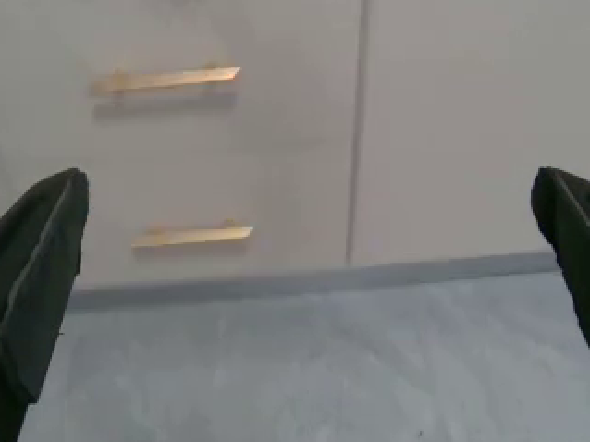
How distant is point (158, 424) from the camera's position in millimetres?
804

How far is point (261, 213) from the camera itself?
809 mm

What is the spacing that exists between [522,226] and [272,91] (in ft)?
1.476

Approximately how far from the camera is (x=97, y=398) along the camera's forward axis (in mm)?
827

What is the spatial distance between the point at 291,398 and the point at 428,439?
18.4 centimetres

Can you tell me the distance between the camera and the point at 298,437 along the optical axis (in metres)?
0.793

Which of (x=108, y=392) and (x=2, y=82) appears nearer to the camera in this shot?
(x=2, y=82)

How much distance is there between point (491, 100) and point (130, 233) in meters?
0.492

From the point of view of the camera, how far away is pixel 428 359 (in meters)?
0.850

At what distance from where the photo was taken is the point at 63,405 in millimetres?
821

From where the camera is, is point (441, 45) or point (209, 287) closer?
point (441, 45)

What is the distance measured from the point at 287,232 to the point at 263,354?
0.582 feet

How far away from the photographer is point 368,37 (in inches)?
25.01

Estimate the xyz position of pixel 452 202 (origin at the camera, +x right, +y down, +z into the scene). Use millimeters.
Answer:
(216, -26, 844)

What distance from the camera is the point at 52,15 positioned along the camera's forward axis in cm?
56.9

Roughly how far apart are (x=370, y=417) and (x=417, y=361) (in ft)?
0.334

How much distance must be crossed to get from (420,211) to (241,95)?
0.322 metres

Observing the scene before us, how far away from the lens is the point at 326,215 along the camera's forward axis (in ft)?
2.723

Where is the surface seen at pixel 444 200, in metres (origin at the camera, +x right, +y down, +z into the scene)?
(0.205, -0.029, 0.840)

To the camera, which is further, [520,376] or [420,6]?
[520,376]

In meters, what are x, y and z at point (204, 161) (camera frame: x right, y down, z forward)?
(-0.112, -0.073, 0.734)
